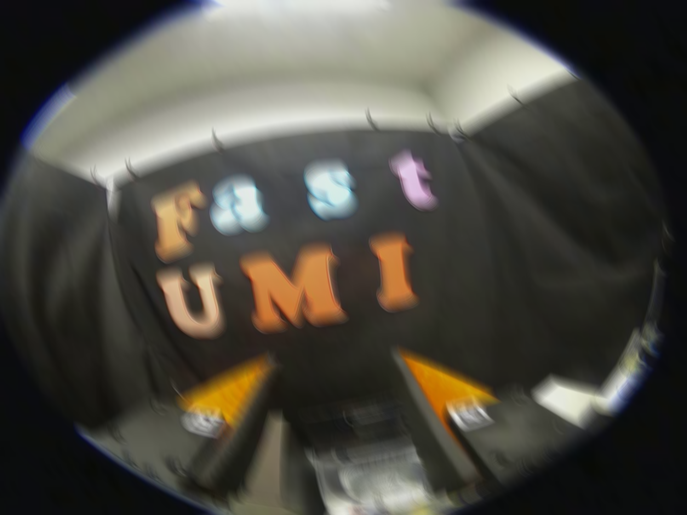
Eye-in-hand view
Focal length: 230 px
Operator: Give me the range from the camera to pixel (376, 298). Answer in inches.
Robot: roughly 38.5 inches
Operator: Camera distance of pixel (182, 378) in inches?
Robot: roughly 34.9 inches
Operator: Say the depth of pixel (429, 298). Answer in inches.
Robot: roughly 39.5 inches
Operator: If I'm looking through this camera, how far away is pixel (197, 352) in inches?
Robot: roughly 35.0 inches
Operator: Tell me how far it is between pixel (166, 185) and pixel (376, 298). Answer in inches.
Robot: roughly 48.8 inches
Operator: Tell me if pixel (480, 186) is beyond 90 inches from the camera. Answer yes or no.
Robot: no
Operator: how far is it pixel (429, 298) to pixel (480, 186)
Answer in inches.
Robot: roughly 31.2 inches
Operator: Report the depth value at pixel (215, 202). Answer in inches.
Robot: roughly 36.8 inches
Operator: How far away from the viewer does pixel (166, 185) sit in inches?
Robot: roughly 35.8 inches
